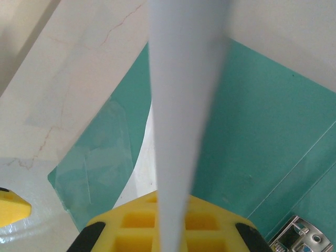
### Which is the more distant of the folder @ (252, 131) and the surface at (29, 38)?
the surface at (29, 38)

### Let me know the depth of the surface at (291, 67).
20.6 cm

